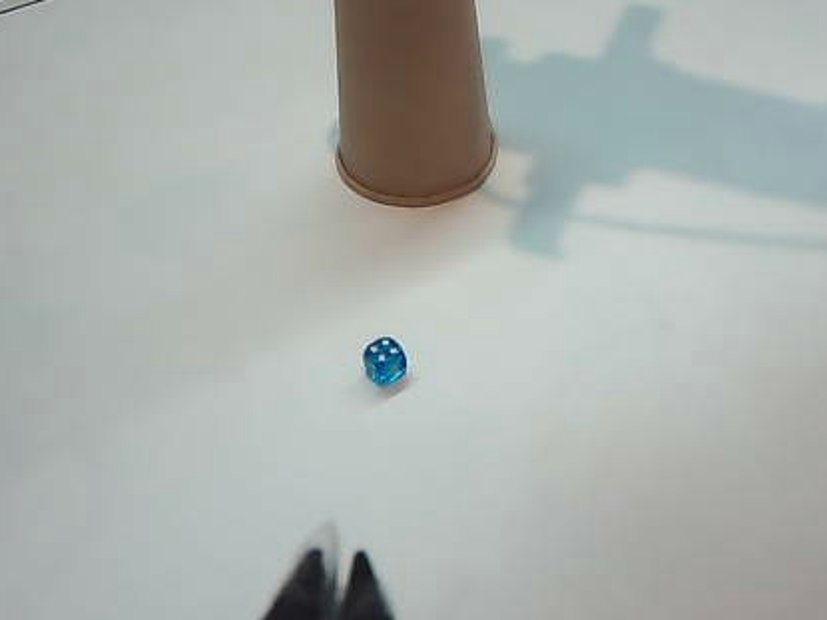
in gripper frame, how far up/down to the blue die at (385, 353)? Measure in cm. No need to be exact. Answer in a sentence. The up/down move of the end effector in its own frame that lines it up with the blue die at (385, 353) is 11 centimetres down.
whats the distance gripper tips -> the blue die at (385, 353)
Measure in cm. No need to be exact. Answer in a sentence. The blue die at (385, 353) lies roughly 22 centimetres from the fingertips.
